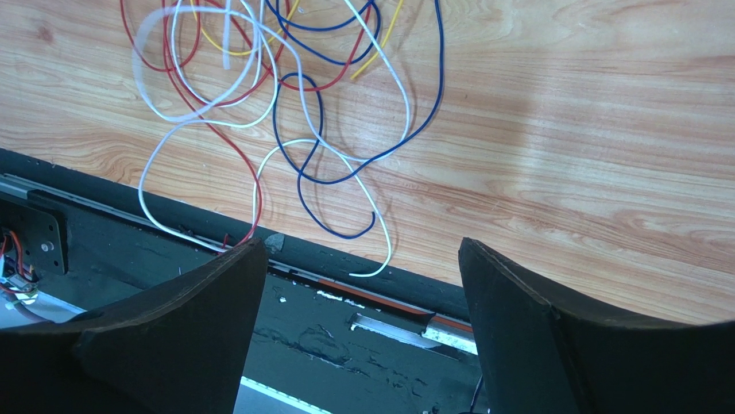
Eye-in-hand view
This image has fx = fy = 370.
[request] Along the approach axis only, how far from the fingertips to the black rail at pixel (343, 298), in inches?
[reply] 1.9 in
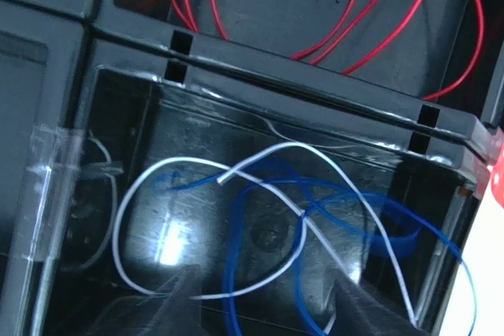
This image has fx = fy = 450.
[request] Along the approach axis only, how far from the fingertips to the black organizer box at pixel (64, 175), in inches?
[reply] 1.1 in
